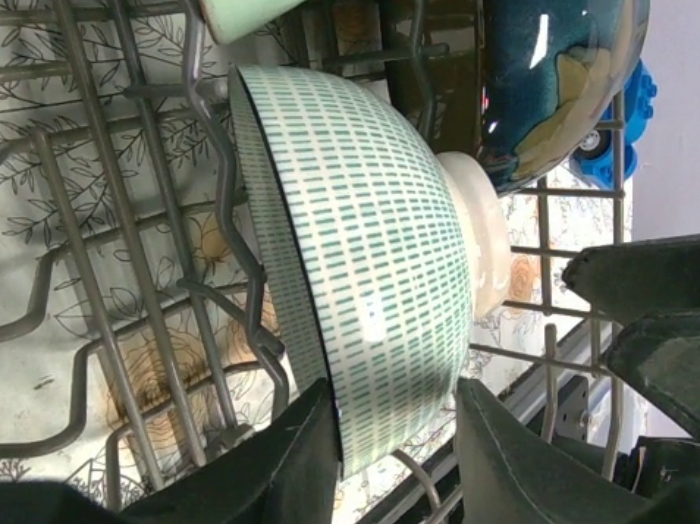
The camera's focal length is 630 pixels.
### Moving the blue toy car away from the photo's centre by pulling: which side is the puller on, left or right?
right

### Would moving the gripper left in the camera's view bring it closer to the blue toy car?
no

